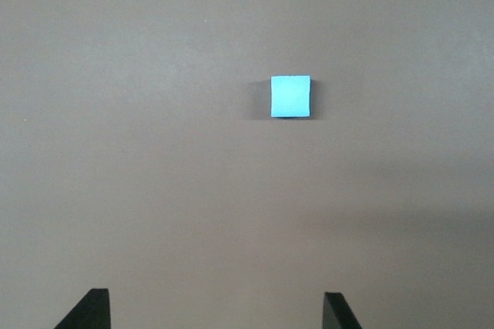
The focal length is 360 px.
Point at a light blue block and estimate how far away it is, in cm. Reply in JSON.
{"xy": [289, 88], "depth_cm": 55.3}
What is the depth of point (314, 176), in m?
0.630
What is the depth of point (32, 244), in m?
0.727
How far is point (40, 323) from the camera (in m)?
0.762
